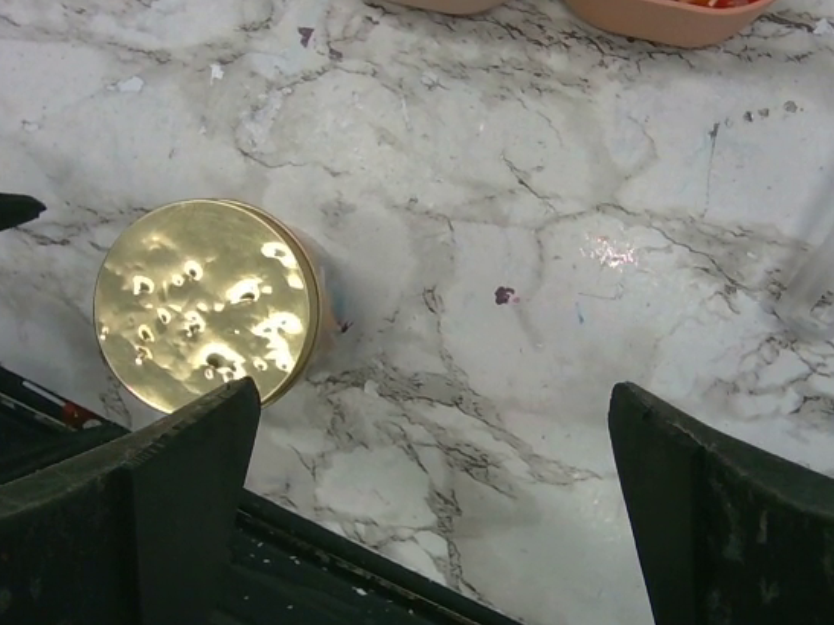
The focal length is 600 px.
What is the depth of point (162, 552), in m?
0.10
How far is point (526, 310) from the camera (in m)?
0.28
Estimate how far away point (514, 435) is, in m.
0.28
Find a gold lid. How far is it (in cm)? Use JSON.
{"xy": [208, 290], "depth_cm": 21.9}
